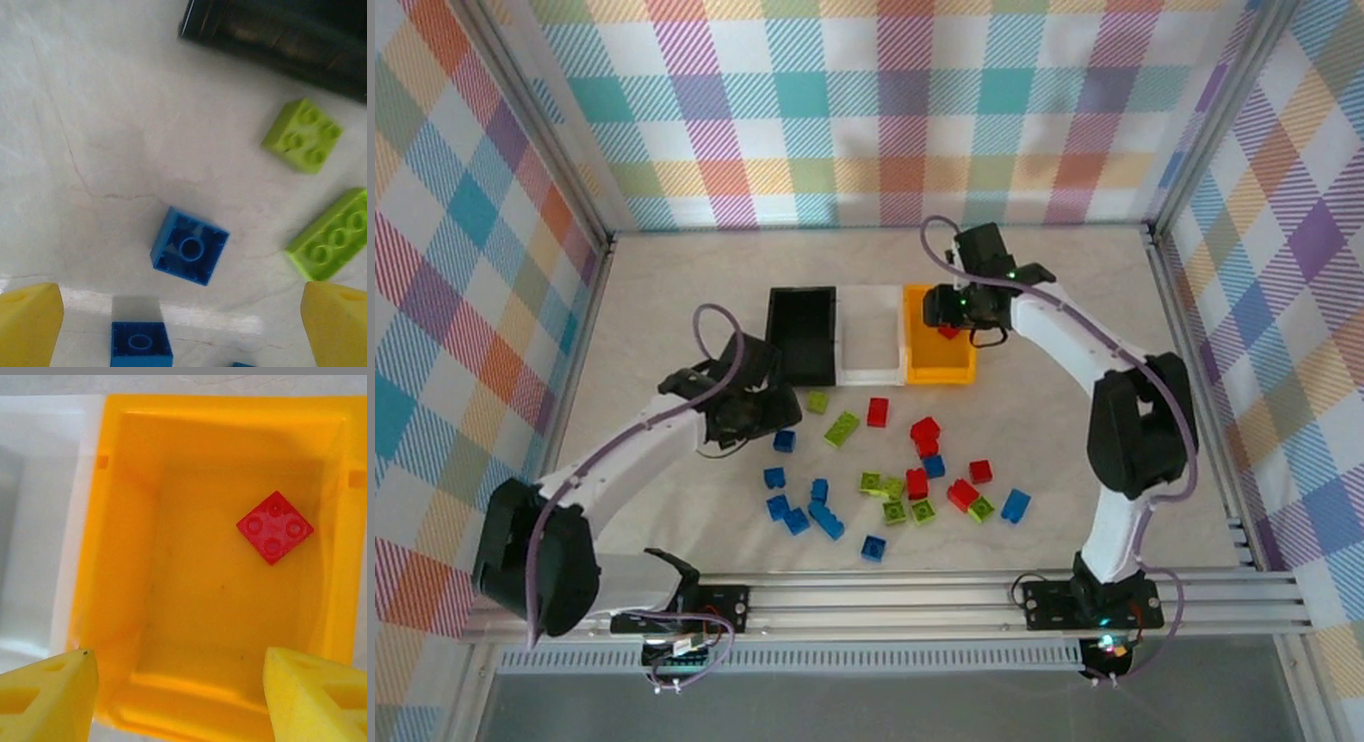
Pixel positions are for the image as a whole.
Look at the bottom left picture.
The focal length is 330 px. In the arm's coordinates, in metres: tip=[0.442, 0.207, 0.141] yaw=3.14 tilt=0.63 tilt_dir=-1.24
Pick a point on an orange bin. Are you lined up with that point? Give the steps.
Orange bin: pixel (123, 506)
Going straight down, the gripper lands at: (224, 620)
Offset right in the image ≈ -0.043 m
Offset up in the image ≈ 0.063 m
Image right, in the arm's axes = (cos(yaw), sin(yaw)) = (cos(3.14), sin(3.14)) = (-1.000, 0.002)
Image up, in the arm's axes = (-sin(yaw), cos(yaw)) = (-0.002, -1.000)
Move = offset right × image right + offset up × image up = -0.043 × (-1.000, 0.002) + 0.063 × (-0.002, -1.000) = (0.043, -0.063) m
New position = tip + move = (0.442, 0.207) + (0.043, -0.063) = (0.485, 0.144) m
Length of the move = √(0.043² + (-0.063)²) = 0.076 m
Lined up (within 0.02 m)? 0.076 ≥ 0.02, so no
